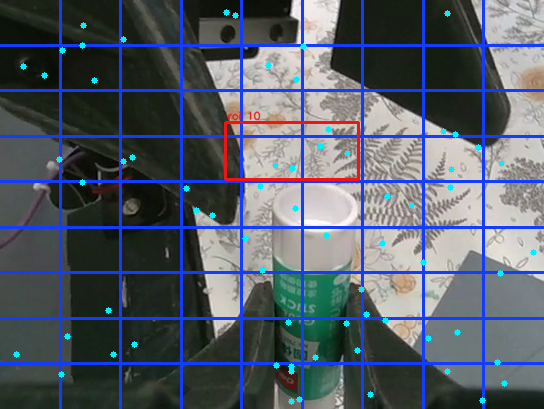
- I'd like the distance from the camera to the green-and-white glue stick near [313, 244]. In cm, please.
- 10.8 cm
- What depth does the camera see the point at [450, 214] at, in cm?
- 39.0 cm
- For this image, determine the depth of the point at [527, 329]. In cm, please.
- 32.3 cm
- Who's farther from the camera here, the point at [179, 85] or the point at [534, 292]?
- the point at [534, 292]
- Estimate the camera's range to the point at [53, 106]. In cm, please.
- 12.8 cm
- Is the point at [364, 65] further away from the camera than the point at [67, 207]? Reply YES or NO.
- NO
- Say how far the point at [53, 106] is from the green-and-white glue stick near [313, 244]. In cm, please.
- 7.2 cm
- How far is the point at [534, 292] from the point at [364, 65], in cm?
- 24.5 cm
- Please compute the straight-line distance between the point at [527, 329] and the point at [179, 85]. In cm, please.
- 31.6 cm
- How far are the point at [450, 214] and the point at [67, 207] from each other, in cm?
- 39.1 cm
